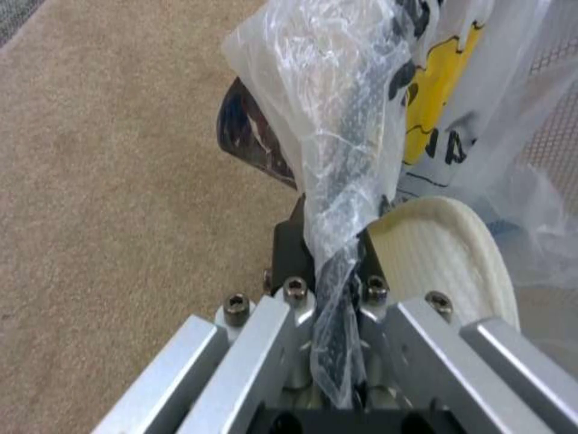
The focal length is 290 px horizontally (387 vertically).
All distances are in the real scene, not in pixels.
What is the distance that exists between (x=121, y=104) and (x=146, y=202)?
10.7 centimetres

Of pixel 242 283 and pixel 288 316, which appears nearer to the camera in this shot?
pixel 288 316

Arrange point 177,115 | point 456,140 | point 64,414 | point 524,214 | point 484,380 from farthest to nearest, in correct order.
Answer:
point 177,115
point 64,414
point 524,214
point 456,140
point 484,380

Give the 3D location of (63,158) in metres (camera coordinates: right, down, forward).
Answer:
(-0.263, -0.052, 0.340)

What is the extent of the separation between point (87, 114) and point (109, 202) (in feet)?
0.30

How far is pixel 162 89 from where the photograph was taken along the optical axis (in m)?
0.39

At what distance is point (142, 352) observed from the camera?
30.9 centimetres

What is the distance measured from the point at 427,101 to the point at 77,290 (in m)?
0.35

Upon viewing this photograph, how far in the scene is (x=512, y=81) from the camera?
143 mm

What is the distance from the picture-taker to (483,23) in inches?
4.65

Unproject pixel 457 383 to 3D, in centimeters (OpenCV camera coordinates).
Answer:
(3.9, 2.9, 6.7)

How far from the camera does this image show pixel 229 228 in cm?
36.2

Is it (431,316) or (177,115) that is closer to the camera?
(431,316)

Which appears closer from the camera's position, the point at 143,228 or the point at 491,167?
the point at 491,167

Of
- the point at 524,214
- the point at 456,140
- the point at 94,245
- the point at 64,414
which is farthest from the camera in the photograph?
the point at 94,245

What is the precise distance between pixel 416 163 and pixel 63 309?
35.1 cm

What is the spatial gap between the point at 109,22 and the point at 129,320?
0.999 ft

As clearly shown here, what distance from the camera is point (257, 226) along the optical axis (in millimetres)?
370

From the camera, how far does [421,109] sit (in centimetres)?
14.8

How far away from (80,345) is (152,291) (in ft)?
0.25

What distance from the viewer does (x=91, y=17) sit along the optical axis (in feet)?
1.29

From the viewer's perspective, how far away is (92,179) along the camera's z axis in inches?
13.46

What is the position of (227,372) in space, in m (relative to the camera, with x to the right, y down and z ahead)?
(-0.014, 0.027, 0.069)
